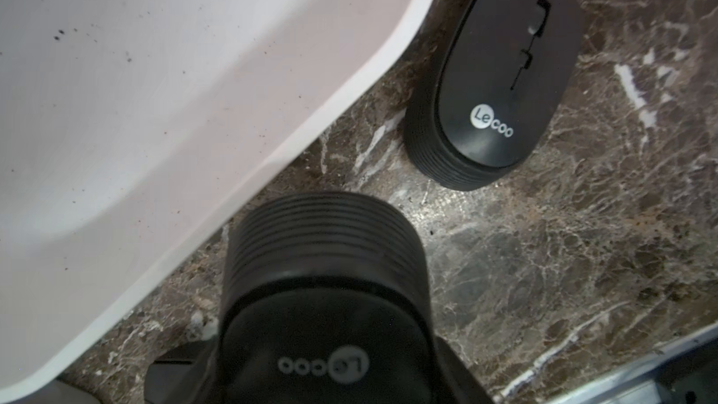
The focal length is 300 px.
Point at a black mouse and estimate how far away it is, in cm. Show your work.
Location: (483, 105)
Opposite edges: (444, 46), (554, 112)
Span in the image = √((554 - 444)² + (112 - 46)²) = 128 px
Real span ≈ 5.4 cm
Depth = focal length · real span / span in the image = 300 · 5.4 / 128 = 12.7 cm
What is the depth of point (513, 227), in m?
0.167
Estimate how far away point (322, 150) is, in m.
0.155
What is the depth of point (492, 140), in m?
0.127
